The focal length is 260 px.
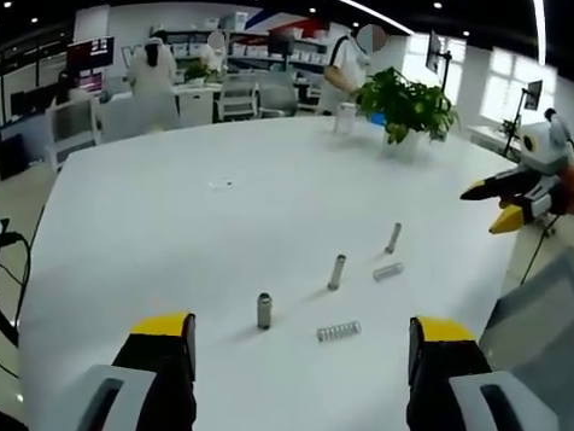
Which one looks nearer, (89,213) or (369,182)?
(89,213)

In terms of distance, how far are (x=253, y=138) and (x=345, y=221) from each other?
22.95 inches

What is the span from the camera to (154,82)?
1979mm

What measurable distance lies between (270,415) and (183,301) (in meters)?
0.183

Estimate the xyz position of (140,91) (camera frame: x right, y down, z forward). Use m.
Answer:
(-1.454, -1.170, 1.974)

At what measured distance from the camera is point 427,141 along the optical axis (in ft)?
4.057

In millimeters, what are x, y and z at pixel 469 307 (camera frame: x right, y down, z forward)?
(284, 151, 309)

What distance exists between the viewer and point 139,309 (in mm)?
284

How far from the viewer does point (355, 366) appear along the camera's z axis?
0.247 m

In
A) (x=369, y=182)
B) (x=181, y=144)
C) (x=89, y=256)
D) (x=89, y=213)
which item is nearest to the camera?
(x=89, y=256)

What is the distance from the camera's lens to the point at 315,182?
2.094 feet

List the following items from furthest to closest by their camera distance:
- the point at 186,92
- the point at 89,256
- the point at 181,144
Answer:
the point at 186,92 > the point at 181,144 > the point at 89,256

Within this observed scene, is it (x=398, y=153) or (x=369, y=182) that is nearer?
(x=369, y=182)

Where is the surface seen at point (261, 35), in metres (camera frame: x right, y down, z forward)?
(-0.688, -4.134, 4.843)

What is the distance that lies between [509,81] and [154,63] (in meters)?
6.005

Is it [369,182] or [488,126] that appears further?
[488,126]

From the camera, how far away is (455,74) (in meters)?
4.104

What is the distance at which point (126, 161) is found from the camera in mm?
690

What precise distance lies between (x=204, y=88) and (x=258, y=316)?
3143 millimetres

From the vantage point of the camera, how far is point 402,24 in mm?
4348

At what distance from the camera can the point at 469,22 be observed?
9.632 feet

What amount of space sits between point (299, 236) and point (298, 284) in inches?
4.49

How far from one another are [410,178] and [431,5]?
5.582 m
